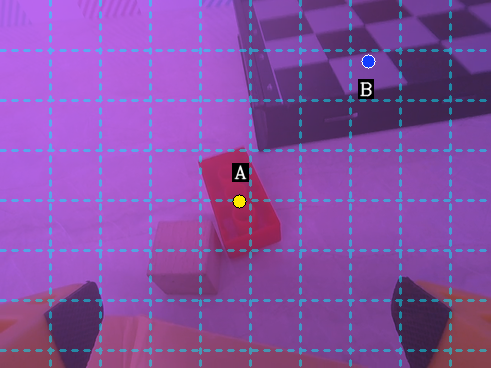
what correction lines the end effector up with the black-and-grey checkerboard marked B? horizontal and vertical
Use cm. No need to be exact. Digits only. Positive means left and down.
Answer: -9, -6
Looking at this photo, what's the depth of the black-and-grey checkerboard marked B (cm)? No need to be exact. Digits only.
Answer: 21
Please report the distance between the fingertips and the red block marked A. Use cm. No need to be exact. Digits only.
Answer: 8
